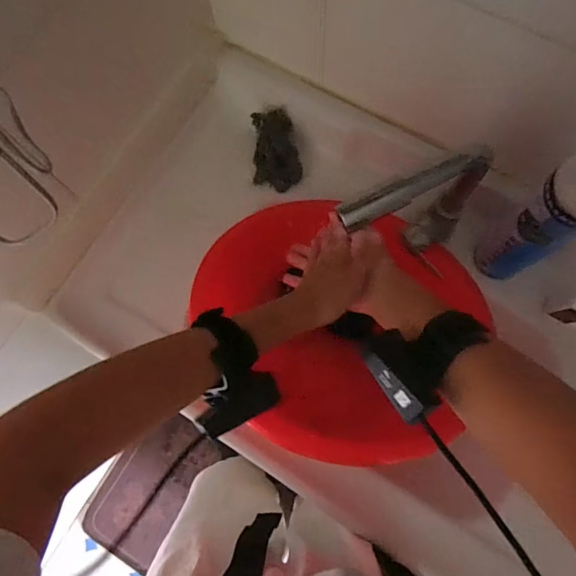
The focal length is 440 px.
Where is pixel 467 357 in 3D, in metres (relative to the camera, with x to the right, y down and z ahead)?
(0.134, 0.052, 0.332)

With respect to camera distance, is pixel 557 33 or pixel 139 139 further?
pixel 139 139

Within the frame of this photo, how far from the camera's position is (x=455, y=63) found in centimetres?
52.1

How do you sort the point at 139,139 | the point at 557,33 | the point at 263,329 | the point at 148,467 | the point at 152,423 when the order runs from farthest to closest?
the point at 148,467 → the point at 139,139 → the point at 557,33 → the point at 263,329 → the point at 152,423

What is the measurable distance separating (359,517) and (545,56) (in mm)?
553

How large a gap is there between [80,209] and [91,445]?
1.331 ft

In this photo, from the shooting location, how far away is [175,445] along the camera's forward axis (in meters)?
1.244

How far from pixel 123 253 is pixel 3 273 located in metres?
0.148

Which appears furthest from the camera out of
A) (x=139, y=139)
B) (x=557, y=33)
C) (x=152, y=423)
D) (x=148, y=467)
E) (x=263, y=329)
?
(x=148, y=467)

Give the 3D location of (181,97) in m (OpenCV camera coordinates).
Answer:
(-0.154, -0.275, 0.640)

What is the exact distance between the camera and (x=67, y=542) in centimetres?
114.2

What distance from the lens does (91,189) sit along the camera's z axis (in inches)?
23.27

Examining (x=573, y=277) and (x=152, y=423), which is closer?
(x=152, y=423)

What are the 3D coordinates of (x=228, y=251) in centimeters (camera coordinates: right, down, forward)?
(-7.3, -4.5, 53.9)

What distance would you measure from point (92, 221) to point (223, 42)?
0.319 meters

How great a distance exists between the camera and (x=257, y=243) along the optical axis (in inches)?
21.58

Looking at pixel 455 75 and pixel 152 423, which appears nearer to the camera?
pixel 152 423

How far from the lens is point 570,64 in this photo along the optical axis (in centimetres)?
43.3

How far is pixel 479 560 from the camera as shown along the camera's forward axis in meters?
0.513

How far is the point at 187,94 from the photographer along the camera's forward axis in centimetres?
64.1

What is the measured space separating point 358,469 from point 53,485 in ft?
1.245

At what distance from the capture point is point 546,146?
0.485 metres

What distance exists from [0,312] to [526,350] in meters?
0.696
